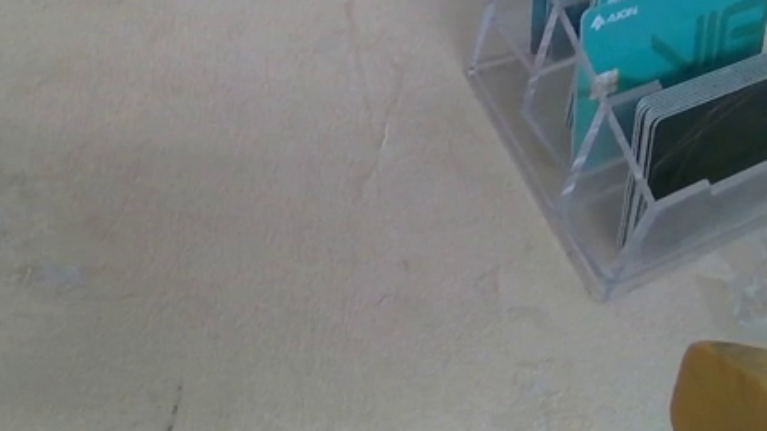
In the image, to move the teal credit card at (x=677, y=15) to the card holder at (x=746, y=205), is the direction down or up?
down
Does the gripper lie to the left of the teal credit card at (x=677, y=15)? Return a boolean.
true
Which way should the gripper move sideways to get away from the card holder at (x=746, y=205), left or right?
left
